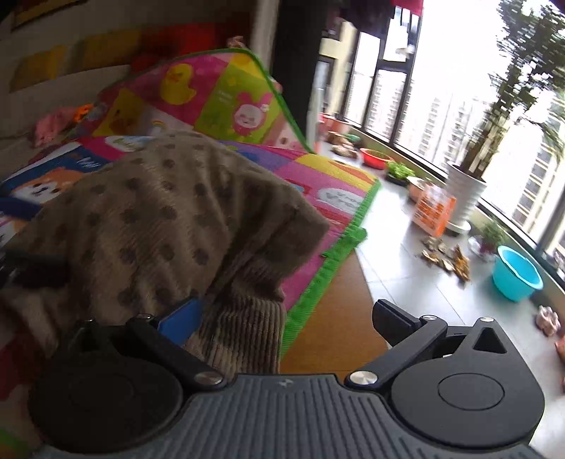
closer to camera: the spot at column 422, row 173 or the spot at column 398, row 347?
the spot at column 398, row 347
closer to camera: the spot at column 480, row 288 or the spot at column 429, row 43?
the spot at column 480, row 288
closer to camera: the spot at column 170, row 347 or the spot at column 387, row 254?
the spot at column 170, row 347
